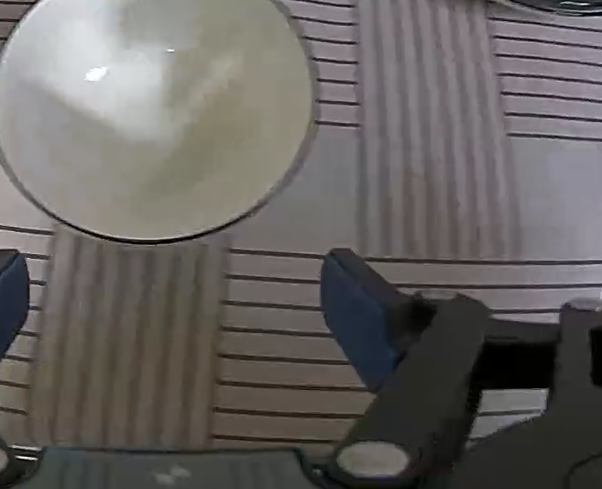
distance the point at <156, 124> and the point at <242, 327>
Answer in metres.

0.095 metres

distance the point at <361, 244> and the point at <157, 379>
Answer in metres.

0.098 metres

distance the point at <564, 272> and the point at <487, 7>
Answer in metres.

0.139 metres

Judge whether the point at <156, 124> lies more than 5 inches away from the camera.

yes

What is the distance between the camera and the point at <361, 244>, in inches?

11.2 inches

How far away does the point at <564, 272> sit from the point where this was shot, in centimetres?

29.3 centimetres

